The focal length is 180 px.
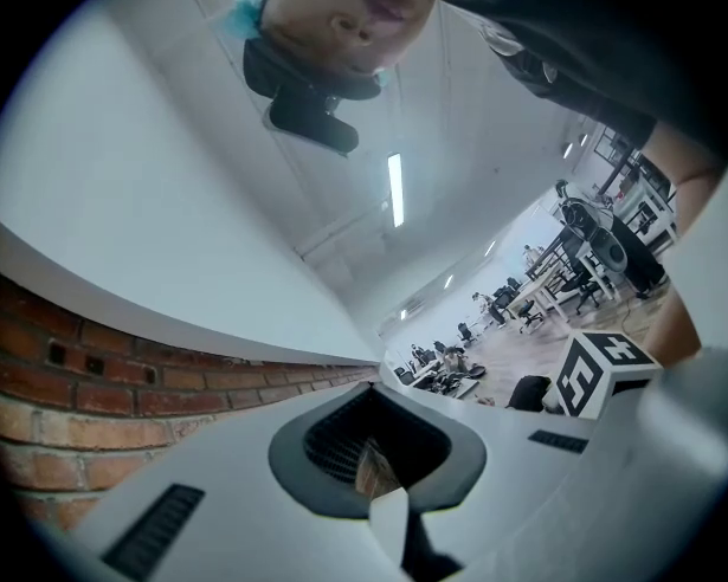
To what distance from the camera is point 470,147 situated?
235.7 centimetres

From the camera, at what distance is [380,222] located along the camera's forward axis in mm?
2751

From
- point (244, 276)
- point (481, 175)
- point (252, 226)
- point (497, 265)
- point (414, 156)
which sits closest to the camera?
point (244, 276)

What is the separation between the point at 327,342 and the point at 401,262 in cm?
296.5

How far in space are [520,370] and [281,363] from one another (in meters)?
3.271

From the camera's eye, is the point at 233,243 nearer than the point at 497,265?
Yes

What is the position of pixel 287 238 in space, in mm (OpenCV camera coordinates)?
(-962, -660, 2101)

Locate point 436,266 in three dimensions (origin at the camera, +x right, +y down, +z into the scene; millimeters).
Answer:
(1526, -520, 3603)

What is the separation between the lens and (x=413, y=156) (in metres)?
2.124

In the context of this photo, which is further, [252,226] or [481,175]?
[481,175]

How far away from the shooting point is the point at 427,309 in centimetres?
520.6

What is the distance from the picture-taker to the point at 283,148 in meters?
1.372

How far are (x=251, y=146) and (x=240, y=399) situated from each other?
6.256 feet

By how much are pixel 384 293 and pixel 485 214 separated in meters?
3.123

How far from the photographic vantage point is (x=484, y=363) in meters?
3.285

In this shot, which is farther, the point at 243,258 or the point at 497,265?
the point at 497,265

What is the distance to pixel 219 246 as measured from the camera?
546 mm

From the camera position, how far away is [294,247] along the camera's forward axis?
2004mm

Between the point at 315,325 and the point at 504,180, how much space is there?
5.167 metres

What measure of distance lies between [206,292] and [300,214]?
1931 mm

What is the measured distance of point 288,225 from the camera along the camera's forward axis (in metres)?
2.024

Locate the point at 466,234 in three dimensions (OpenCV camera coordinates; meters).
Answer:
(2.321, -1.288, 3.611)

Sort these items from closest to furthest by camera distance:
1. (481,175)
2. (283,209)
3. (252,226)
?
(252,226)
(283,209)
(481,175)
